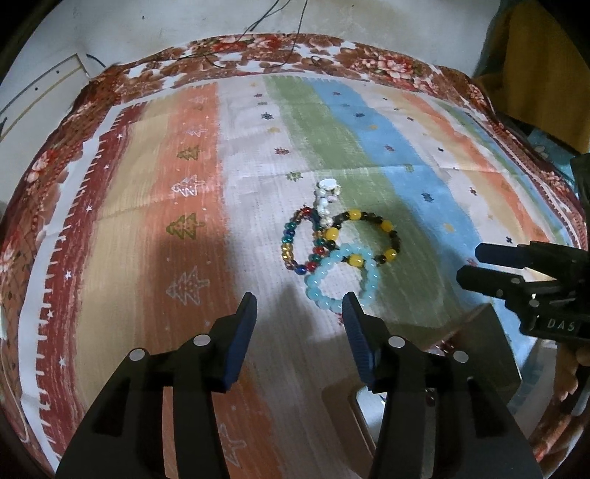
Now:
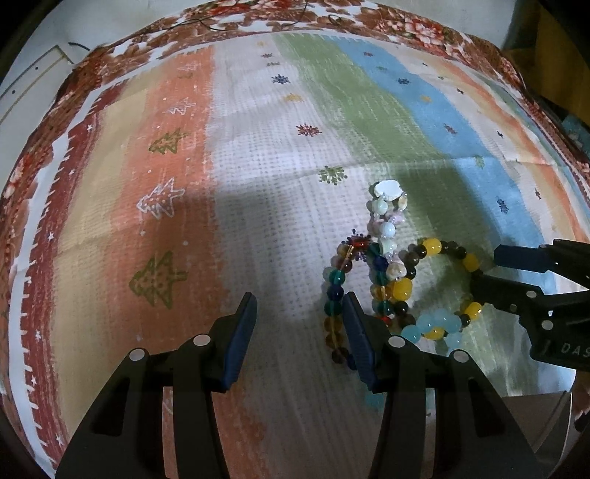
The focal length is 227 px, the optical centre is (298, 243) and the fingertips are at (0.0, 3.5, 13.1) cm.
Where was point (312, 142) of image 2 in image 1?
[283, 157]
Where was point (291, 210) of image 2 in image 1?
[268, 193]
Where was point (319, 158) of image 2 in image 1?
[286, 167]
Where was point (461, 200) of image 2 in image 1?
[385, 191]
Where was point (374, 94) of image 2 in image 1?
[332, 126]
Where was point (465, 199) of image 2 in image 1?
[389, 191]
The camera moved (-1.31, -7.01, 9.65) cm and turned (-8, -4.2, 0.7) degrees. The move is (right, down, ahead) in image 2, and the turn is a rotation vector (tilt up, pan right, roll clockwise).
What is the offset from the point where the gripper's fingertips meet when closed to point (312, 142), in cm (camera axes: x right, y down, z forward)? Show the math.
In image 1: (283, 157)
Lens distortion: small
With the camera's turn undone = (283, 157) rotated by (8, 4.2, -0.7) degrees = (298, 119)
Disparity in y = 119 - 142 = -23 px
Pixels from centre = 119 - 243 = -124 px
Depth = (focal length * move down - pixels from centre * move ahead) / disparity = (227 * (-7.01) - (-124) * 9.65) / (-23) = (-1591.27 - (-1196.6)) / (-23) = -394.67 / (-23) = 17.2 cm
Right of the camera: about 1.1 cm
Down from the camera: about -8.3 cm
Offset = (right, down, depth) - fingertips = (1.1, -8.3, 17.2) - (0.0, 3.5, 13.1) = (1.1, -11.8, 4.1) cm
Would the fingertips close on that exact spot? no
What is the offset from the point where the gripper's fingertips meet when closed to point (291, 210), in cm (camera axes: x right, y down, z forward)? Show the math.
In image 1: (268, 193)
Lens distortion: small
With the camera's turn undone = (268, 193) rotated by (8, 4.2, -0.7) degrees = (283, 159)
Disparity in y = 159 - 210 = -51 px
Pixels from centre = 159 - 243 = -84 px
Depth = (focal length * move down - pixels from centre * move ahead) / disparity = (227 * (-7.01) - (-84) * 9.65) / (-51) = (-1591.27 - (-810.6)) / (-51) = -780.67 / (-51) = 15.3 cm
Right of the camera = (x - centre x) * depth / focal length = (291 - 298) * 15.3 / 227 = -0.5 cm
Down from the camera = (y - centre y) * depth / focal length = (210 - 243) * 15.3 / 227 = -2.2 cm
Offset = (right, down, depth) - fingertips = (-0.5, -2.2, 15.3) - (0.0, 3.5, 13.1) = (-0.5, -5.7, 2.2) cm
Would the fingertips close on that exact spot? no
